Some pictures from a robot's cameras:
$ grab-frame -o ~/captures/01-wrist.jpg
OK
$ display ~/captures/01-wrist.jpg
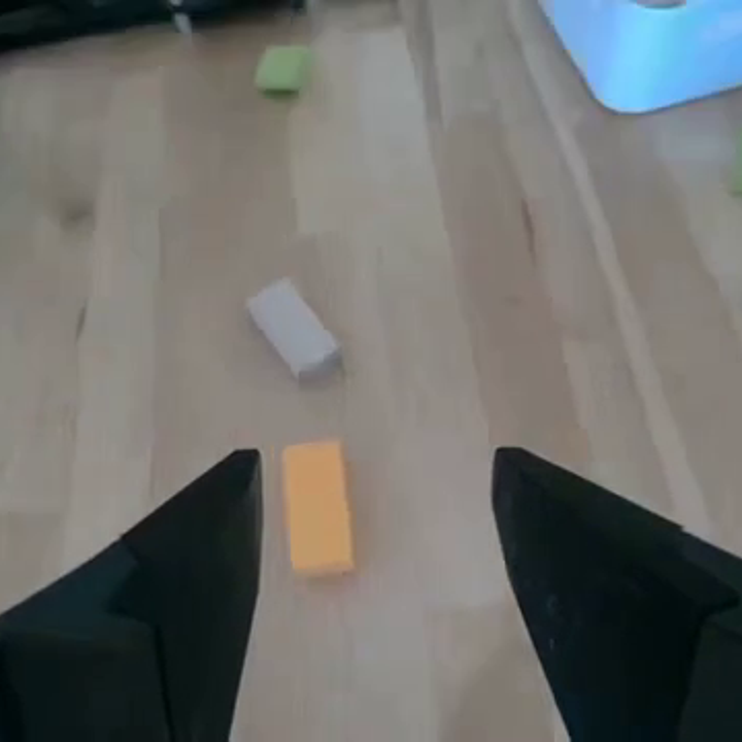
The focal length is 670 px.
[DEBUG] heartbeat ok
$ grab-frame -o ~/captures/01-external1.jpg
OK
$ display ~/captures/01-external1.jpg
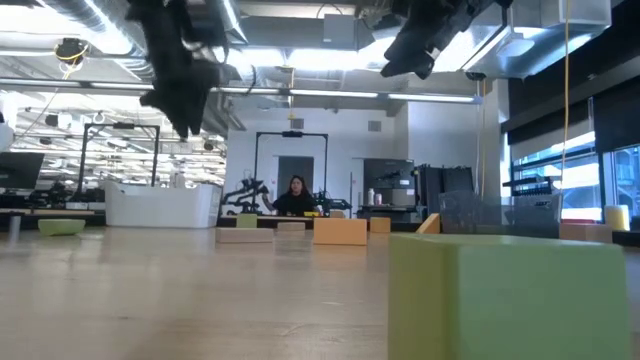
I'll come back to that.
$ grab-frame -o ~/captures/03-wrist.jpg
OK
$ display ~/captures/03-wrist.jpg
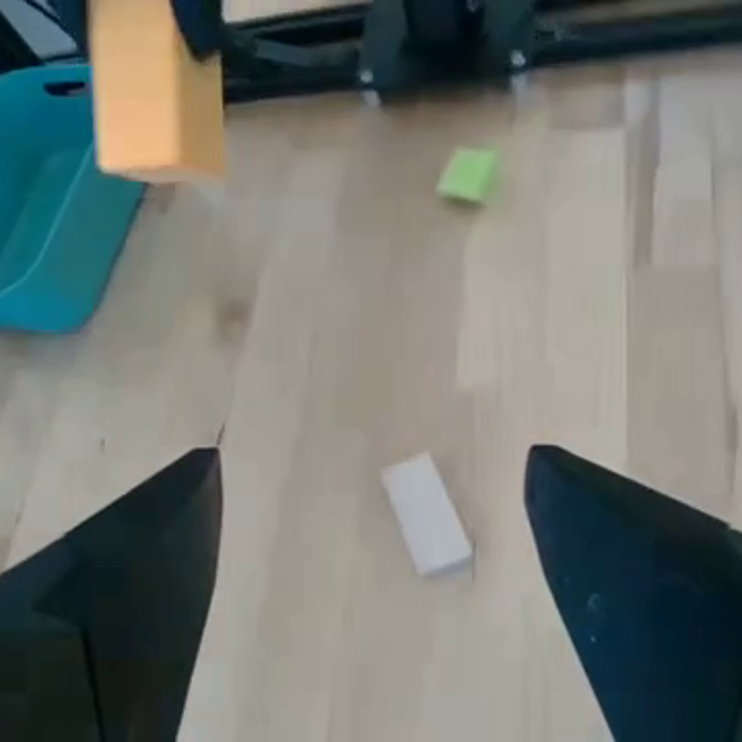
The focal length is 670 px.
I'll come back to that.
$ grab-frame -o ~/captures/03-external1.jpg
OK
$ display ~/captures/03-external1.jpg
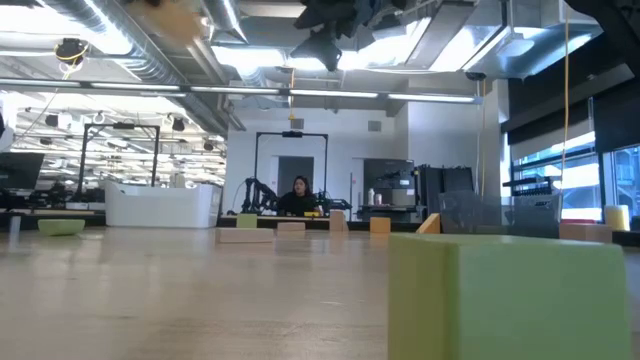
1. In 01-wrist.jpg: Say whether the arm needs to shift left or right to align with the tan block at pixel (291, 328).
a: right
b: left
b
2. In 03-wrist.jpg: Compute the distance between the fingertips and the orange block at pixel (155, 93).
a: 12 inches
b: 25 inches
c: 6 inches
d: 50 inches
c
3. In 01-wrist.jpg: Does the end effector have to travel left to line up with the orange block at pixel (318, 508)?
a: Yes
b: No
a
